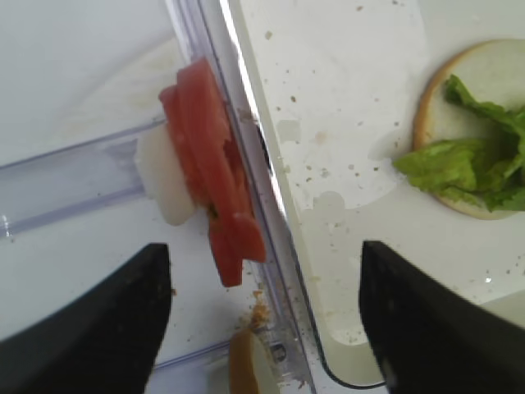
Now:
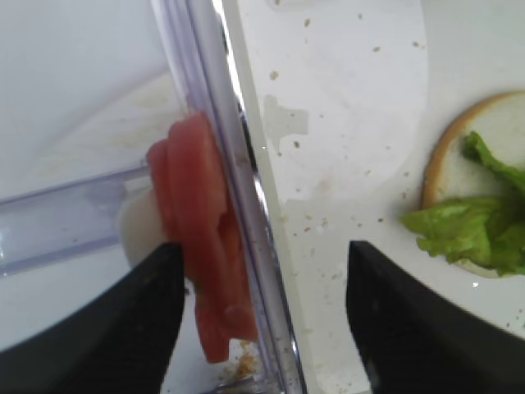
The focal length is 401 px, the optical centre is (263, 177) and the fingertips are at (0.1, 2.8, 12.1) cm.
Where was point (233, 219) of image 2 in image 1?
[239, 159]
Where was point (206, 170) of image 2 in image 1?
[211, 98]
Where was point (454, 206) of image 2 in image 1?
[441, 145]
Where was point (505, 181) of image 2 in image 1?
[486, 119]
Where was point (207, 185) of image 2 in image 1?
[213, 109]
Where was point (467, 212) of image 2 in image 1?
[453, 149]
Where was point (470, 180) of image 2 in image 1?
[455, 124]
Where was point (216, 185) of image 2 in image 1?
[220, 112]
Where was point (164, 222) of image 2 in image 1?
[176, 148]
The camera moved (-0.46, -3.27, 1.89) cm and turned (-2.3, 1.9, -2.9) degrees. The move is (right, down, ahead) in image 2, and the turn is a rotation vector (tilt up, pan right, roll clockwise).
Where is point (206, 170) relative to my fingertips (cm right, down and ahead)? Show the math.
In image 1: (211, 98)
Lens distortion: small
With the camera's turn undone = (211, 98) rotated by (2.3, -1.9, 2.9) degrees = (201, 78)
Parallax in y = 78 − 170 = -92 px
Pixels from centre = 78 − 177 = -99 px
Depth = (focal length × move down − pixels from centre × move ahead) / parallax = (401 × (-3.27) − (-99) × 1.89) / (-92) = (-1311.27 − (-187.11)) / (-92) = -1124.16 / (-92) = 12.2 cm
Right of the camera = (x − centre x) × depth / focal length = (206 − 263) × 12.2 / 401 = -1.7 cm
Down from the camera = (y − centre y) × depth / focal length = (170 − 177) × 12.2 / 401 = -0.2 cm
Offset = (right, down, depth) − fingertips = (-1.7, -0.2, 12.2) − (0.1, 2.8, 12.1) = (-1.8, -3.0, 0.1) cm
Between the fingers? no
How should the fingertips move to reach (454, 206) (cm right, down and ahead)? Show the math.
In image 1: (441, 145)
Lens distortion: small
With the camera's turn undone = (441, 145) rotated by (2.3, -1.9, 2.9) degrees = (428, 138)
Parallax in y = 138 − 206 = -68 px
Pixels from centre = 138 − 177 = -39 px
Depth = (focal length × move down − pixels from centre × move ahead) / parallax = (401 × (-3.27) − (-39) × 1.89) / (-68) = (-1311.27 − (-73.71)) / (-68) = -1237.56 / (-68) = 18.2 cm
Right of the camera = (x − centre x) × depth / focal length = (454 − 263) × 18.2 / 401 = 8.7 cm
Down from the camera = (y − centre y) × depth / focal length = (206 − 177) × 18.2 / 401 = 1.3 cm
Offset = (right, down, depth) − fingertips = (8.7, 1.3, 18.2) − (0.1, 2.8, 12.1) = (8.6, -1.5, 6.1) cm
Between the fingers? no
